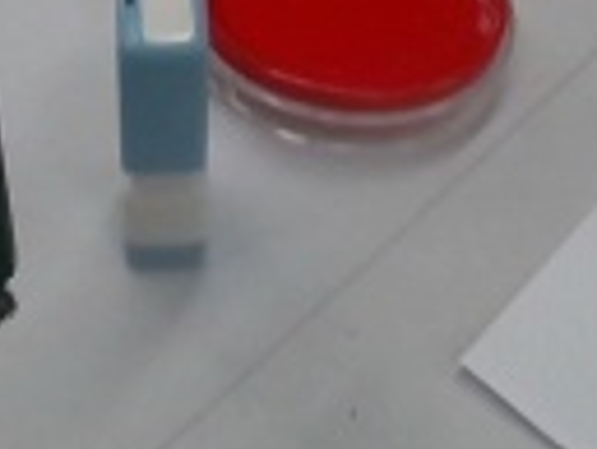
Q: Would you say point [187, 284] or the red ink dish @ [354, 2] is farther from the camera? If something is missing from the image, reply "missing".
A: red ink dish @ [354, 2]
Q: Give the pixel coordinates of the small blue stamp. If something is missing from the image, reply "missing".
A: [164, 94]
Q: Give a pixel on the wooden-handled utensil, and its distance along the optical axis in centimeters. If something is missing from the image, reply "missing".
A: missing
